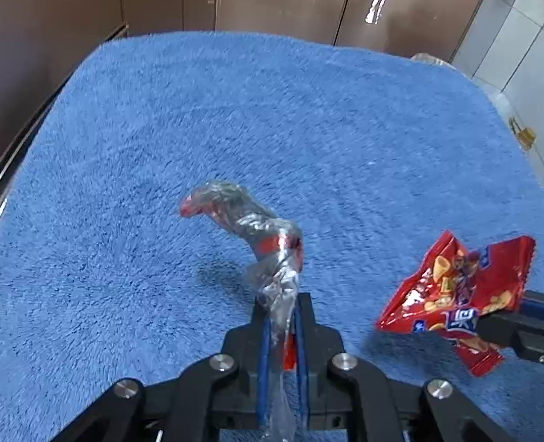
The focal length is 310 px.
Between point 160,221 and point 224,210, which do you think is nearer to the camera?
point 224,210

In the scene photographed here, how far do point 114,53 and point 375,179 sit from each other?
0.337m

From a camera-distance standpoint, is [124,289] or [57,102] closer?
[124,289]

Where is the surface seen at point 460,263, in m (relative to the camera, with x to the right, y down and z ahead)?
(0.106, 0.024, 0.151)

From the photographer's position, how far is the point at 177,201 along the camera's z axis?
0.216m

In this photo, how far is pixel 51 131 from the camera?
0.238 m

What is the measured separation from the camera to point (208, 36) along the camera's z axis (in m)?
0.336

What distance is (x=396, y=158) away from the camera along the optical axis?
26.8cm

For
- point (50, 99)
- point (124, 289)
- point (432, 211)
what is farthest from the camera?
point (50, 99)

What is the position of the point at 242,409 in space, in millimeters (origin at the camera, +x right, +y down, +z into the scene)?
(-8, 47, 68)

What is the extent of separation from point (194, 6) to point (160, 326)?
2.992ft

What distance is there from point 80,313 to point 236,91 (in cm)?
23.8

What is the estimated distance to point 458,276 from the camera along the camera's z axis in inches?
5.63

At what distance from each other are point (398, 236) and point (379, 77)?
8.77 inches

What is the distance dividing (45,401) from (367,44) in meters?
1.239

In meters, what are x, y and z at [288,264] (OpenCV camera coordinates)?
(0.006, 0.016, 0.114)

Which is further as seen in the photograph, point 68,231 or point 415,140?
point 415,140

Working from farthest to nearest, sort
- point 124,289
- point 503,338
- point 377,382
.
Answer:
point 124,289
point 503,338
point 377,382

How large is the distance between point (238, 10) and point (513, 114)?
3.331 ft

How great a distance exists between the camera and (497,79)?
77.7 centimetres

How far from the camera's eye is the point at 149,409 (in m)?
0.065

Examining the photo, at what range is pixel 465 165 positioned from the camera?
281mm

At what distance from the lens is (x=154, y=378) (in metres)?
0.154
